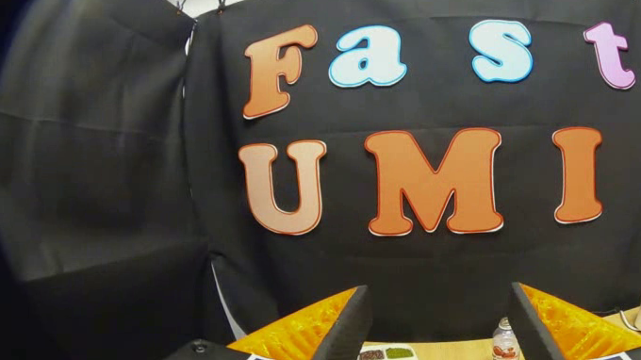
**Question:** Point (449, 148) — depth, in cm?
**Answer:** 68.8 centimetres

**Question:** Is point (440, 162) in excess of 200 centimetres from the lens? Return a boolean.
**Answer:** false

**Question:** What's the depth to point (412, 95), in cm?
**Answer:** 73.6 centimetres

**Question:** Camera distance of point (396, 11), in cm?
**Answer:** 77.1 centimetres

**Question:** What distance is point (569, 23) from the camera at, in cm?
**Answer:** 54.1 centimetres

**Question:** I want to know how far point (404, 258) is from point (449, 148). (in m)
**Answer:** 0.349 metres

